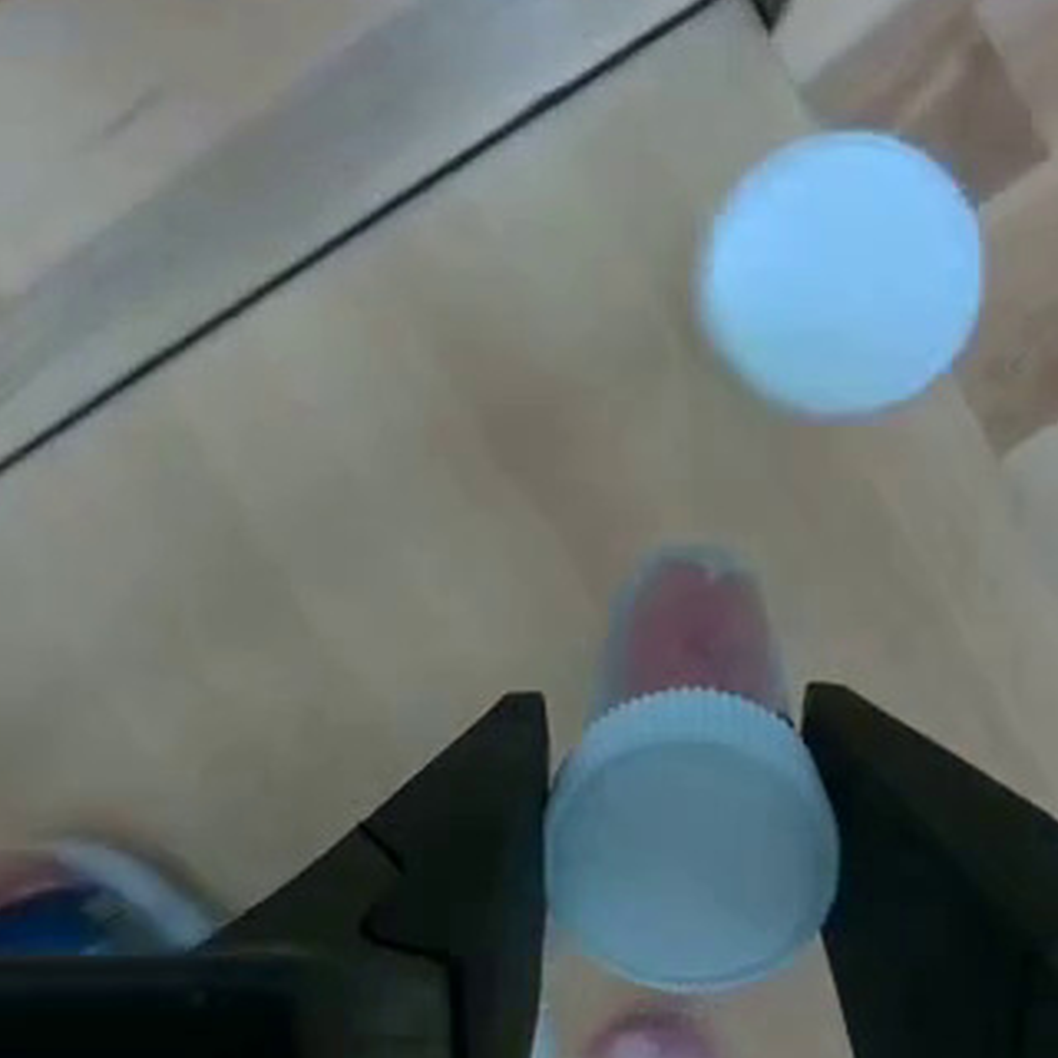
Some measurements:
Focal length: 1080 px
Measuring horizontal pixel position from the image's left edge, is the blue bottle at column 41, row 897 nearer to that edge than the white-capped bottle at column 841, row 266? Yes
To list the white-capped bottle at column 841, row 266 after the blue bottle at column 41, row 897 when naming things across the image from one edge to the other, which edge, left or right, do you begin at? Left
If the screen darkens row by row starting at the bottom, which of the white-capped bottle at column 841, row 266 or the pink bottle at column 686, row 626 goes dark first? The pink bottle
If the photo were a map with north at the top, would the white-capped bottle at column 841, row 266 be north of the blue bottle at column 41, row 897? Yes
